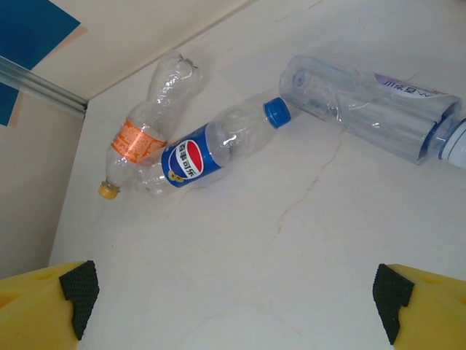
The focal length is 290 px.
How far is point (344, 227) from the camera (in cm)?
26.4
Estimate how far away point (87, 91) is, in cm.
74.7
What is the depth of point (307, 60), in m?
0.284
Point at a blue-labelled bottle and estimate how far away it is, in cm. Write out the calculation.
Location: (242, 129)
Endpoints: (201, 126), (221, 167)
Size in the image = √((221 - 201)² + (167 - 126)²) = 46 px
Real size ≈ 5.5 cm
Distance from the camera = focal length × real size / size in the image = 290 × 5.5 / 46 = 34.7 cm
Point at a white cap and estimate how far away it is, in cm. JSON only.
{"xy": [453, 152], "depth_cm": 19.9}
